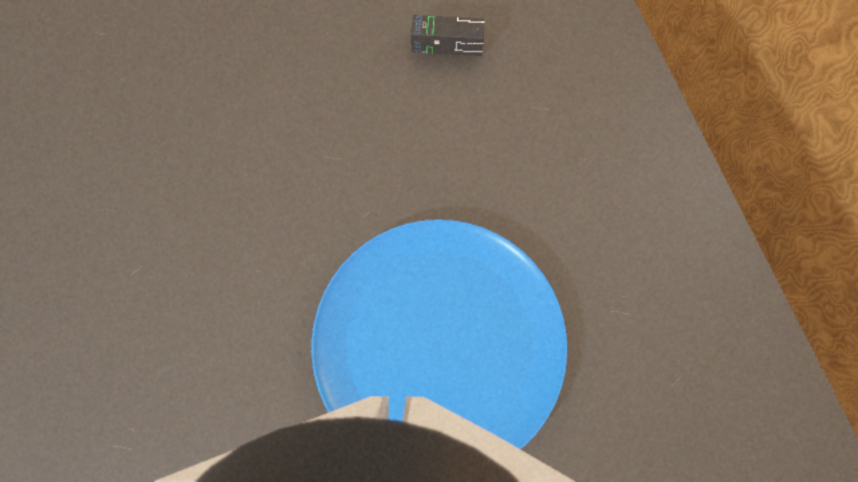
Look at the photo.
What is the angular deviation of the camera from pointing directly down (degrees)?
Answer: About 19 deg.
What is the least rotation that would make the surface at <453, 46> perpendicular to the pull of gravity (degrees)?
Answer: About 90 deg.
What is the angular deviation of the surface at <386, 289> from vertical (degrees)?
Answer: About 90 deg.
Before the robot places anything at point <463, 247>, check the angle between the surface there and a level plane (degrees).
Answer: About 22 deg.
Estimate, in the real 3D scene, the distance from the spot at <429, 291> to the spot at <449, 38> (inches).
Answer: About 10.2 in.
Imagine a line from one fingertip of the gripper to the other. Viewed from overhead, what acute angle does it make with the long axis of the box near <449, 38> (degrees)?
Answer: About 4 deg.
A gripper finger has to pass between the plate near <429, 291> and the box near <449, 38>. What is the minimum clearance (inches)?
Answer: About 7.6 in.
